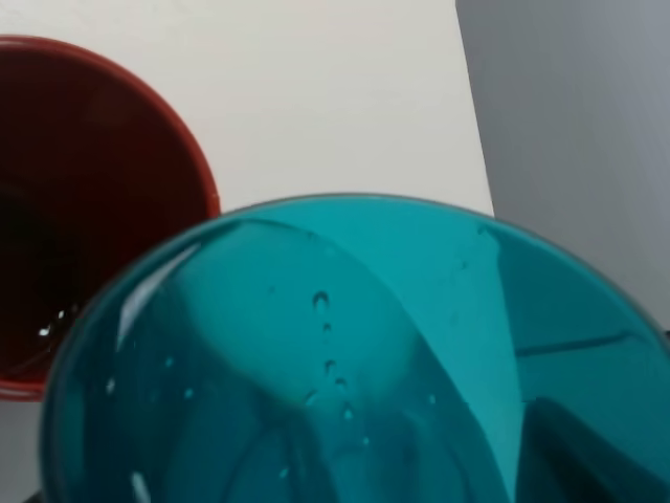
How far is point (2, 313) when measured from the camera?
20.9 cm

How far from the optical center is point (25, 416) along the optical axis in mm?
222

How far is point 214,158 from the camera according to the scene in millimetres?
274

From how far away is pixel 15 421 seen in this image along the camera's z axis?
0.220 m

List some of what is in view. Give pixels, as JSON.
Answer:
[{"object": "teal wall", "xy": [345, 356]}, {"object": "red cup", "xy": [95, 210]}]
